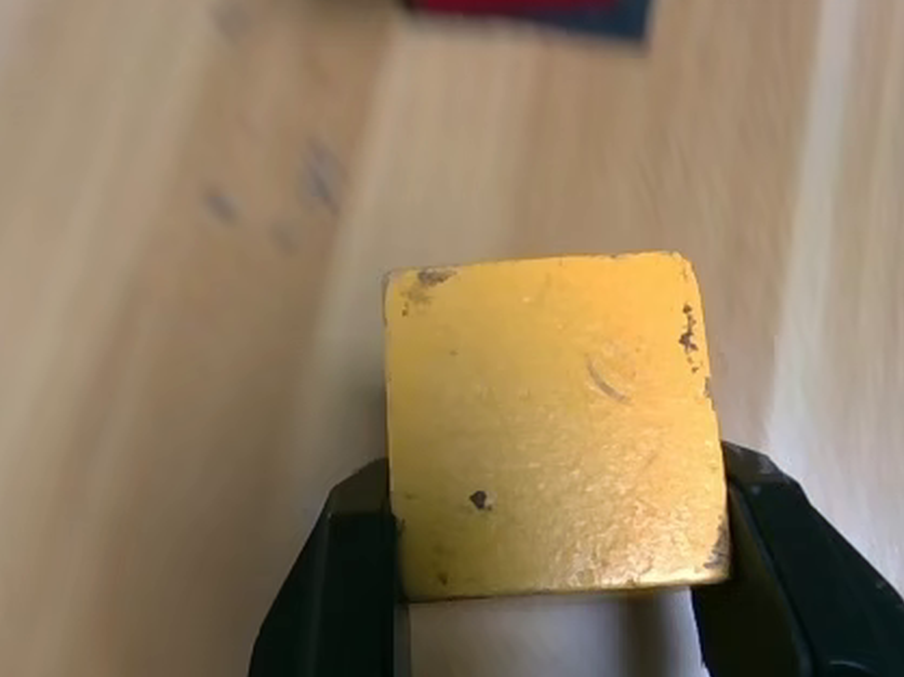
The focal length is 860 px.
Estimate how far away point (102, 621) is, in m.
0.15
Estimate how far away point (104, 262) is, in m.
0.17
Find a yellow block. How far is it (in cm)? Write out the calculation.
Pixel: (554, 420)
Edge pixels: (385, 436), (716, 417)
Span in pixels = sqrt((716 - 385)**2 + (436 - 417)**2) = 332 px
Actual span ~ 4.3 cm
Distance = focal length * actual span / span in pixels = 860 * 4.3 / 332 = 11.1 cm
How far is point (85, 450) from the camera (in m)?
0.16
